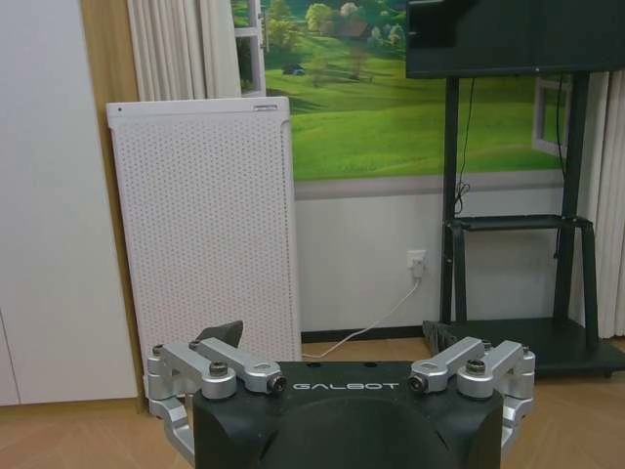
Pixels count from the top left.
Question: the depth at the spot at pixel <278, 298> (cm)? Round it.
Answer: 130 cm.

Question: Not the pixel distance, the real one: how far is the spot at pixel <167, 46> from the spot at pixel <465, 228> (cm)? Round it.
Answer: 133 cm.

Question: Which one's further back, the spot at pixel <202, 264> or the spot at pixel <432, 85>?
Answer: The spot at pixel <432, 85>.

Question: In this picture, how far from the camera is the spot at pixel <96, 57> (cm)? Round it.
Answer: 117 cm.

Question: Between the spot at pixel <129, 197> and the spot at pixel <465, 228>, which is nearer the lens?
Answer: The spot at pixel <129, 197>.

